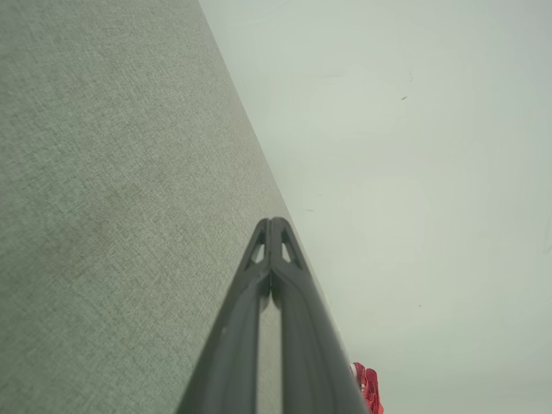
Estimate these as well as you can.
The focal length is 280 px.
the spot at 58,38-to-spot at 320,204 depth gap = 51.0 centimetres.
larger camera distance the spot at 88,197 or the spot at 331,79 = The spot at 331,79.
foreground pick, the spot at 428,108 vs the spot at 43,212 = The spot at 43,212.
the spot at 422,211 distance from viewpoint = 64.0 centimetres.
measured distance the spot at 43,212 to the spot at 331,79 = 52.3 centimetres.
